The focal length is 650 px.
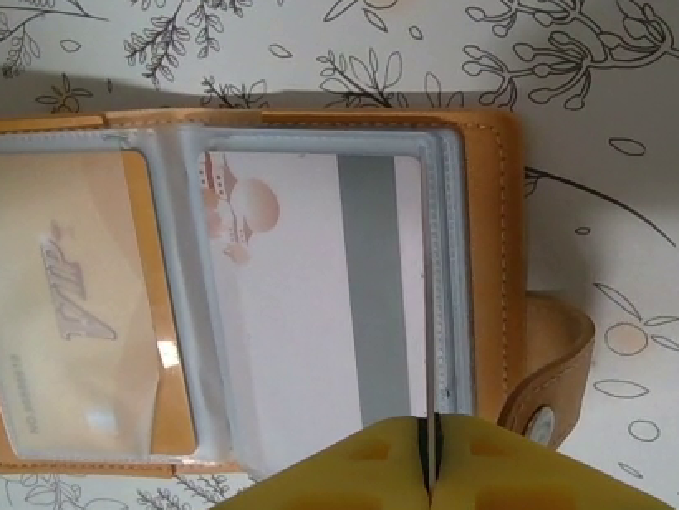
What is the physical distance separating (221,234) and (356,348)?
0.136 feet

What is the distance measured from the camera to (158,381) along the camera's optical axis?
7.08 inches

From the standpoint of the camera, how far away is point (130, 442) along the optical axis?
19.1cm

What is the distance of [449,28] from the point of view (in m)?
0.125

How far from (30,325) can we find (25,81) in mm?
65

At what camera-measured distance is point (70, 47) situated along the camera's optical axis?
170 mm

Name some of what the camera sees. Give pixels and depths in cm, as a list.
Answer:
- yellowish card [52,287]: 17.8 cm

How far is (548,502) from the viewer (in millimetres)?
71

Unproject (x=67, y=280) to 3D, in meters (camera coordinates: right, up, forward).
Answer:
(-0.069, -0.006, 0.176)

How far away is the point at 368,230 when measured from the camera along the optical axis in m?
0.140

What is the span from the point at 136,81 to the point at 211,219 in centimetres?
4.1

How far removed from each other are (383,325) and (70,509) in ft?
0.528

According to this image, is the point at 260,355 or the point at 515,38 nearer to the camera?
the point at 515,38

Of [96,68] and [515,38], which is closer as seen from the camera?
[515,38]

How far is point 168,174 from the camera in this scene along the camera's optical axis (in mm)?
154

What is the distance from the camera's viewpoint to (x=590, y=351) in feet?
0.439

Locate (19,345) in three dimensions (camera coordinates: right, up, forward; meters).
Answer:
(-0.086, -0.024, 0.190)

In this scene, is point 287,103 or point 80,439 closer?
point 287,103
